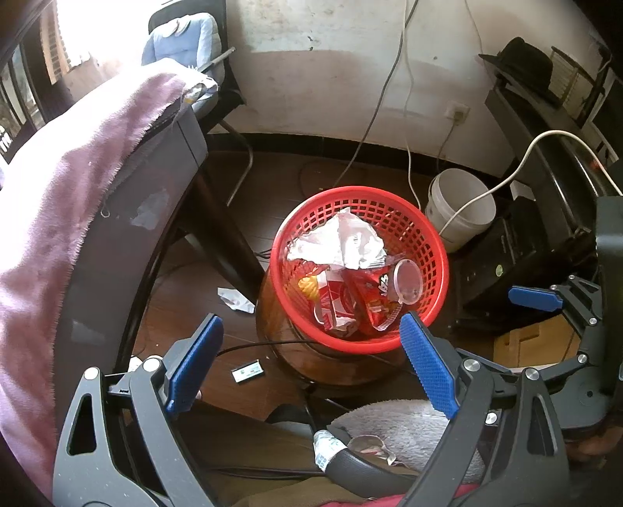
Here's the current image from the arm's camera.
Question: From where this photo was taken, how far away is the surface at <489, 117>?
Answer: 67.7 centimeters

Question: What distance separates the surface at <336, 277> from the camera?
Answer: 31.2 centimeters

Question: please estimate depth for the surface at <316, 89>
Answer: 80.9 centimeters

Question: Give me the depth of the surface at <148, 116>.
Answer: 13.0 centimeters

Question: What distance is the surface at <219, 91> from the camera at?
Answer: 63.8 centimeters

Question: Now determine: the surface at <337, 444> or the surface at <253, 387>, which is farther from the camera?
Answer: The surface at <253, 387>

